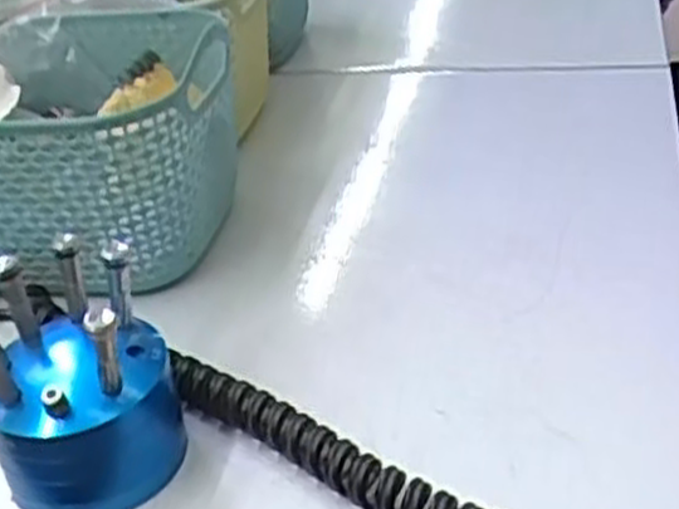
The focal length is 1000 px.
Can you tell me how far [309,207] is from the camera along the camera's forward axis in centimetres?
44.5

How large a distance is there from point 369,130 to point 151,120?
0.177 m

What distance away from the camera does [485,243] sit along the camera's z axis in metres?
0.406

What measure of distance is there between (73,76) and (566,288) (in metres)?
0.238

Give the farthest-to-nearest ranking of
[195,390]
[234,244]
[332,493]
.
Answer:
1. [234,244]
2. [195,390]
3. [332,493]

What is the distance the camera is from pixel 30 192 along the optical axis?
37.2 cm

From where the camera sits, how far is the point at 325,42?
0.654 metres

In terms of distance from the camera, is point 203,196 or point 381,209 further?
point 381,209

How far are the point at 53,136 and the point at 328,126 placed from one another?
0.203 m

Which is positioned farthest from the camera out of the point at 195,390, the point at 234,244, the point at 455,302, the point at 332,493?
the point at 234,244

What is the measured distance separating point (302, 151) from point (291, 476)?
0.726 feet

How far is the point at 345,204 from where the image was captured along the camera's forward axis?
444 mm

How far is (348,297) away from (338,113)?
0.172 m

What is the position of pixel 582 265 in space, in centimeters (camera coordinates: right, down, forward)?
(9.5, 0.4, 39.6)

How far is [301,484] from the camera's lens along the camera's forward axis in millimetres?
307

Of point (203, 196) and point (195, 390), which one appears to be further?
point (203, 196)

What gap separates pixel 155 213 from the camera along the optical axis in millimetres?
377

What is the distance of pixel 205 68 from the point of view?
393 mm

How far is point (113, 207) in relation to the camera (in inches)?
14.60

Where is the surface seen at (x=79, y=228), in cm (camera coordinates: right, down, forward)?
(-9.9, -1.0, 37.9)

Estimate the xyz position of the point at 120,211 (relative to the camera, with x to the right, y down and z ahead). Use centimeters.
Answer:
(-8.2, -1.6, 37.2)

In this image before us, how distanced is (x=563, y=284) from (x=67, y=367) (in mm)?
182

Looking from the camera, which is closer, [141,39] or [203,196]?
[203,196]
